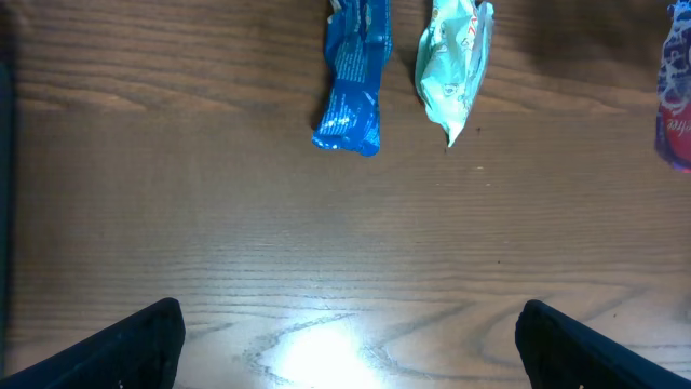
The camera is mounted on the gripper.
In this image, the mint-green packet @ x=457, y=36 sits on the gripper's right.
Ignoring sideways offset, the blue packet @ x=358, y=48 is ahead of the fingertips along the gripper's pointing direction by 22.6cm.
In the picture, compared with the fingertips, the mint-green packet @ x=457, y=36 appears higher.
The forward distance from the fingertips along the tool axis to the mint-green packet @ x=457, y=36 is 23.5cm.
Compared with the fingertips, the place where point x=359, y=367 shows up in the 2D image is lower.
